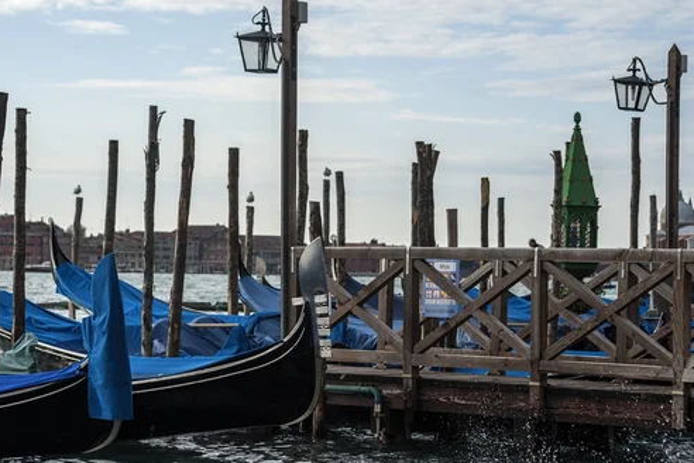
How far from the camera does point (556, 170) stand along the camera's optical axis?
58.9 feet

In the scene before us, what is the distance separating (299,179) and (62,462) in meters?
8.66

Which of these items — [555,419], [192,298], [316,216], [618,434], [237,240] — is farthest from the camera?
[192,298]

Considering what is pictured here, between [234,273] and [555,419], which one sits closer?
[555,419]

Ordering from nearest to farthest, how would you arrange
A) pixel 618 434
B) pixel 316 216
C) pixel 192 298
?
pixel 618 434 < pixel 316 216 < pixel 192 298

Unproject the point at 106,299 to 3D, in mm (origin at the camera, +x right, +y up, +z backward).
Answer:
(-1471, -419, -8244)

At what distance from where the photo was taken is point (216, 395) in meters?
8.83

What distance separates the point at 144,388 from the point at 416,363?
1811 mm

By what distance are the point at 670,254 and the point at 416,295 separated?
5.88 feet

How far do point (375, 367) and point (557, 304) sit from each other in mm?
1376

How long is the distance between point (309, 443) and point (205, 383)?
1403 millimetres

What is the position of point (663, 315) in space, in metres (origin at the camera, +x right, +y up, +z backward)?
(2.41, -0.64, -10.33)

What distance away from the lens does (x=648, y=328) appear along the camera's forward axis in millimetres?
14972

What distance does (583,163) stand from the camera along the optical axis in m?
12.5

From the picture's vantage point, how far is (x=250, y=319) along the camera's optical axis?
12.0 metres

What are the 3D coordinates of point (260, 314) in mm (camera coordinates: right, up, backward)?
(-771, -733, -11993)

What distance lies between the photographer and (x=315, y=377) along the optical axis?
875 cm

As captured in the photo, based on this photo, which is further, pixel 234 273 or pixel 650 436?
pixel 234 273

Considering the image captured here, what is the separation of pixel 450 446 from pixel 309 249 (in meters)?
2.59

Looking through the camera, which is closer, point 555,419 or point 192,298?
point 555,419

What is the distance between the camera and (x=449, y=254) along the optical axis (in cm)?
885

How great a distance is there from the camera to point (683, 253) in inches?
312

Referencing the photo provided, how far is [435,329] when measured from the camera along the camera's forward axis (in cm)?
907
